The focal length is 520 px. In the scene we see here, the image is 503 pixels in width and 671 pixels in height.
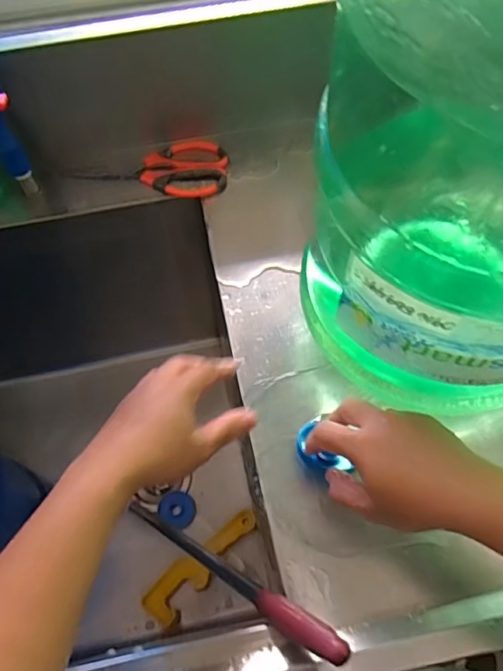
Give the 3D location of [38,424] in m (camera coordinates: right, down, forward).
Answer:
(-0.447, 0.186, 1.086)

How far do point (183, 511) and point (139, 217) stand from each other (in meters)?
0.689

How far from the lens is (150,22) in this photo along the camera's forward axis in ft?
1.785

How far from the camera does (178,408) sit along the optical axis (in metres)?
0.373

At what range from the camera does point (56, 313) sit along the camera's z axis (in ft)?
3.718

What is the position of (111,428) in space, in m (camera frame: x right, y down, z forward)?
(-0.102, 0.068, 0.377)

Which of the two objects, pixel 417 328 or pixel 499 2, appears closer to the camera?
pixel 499 2

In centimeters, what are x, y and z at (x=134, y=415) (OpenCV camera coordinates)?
(-8.6, 5.9, 37.9)

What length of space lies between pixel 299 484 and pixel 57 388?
31.49 inches

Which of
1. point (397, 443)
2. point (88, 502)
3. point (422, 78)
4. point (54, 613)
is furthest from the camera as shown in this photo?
point (397, 443)

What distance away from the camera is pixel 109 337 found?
1.212 meters

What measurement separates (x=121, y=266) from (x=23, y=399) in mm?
368

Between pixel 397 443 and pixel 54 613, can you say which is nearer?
pixel 54 613

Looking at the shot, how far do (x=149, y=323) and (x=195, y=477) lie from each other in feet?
1.707

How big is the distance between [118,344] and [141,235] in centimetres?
26.2

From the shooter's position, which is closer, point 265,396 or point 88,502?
point 88,502

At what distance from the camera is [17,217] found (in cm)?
64.5

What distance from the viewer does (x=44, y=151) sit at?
0.638m

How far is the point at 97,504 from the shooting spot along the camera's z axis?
0.335 m

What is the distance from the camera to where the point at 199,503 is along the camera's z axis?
0.831 metres

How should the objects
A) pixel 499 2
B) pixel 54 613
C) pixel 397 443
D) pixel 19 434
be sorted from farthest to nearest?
pixel 19 434 → pixel 397 443 → pixel 54 613 → pixel 499 2

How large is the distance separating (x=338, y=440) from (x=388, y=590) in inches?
8.58

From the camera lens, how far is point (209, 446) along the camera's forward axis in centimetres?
39.3
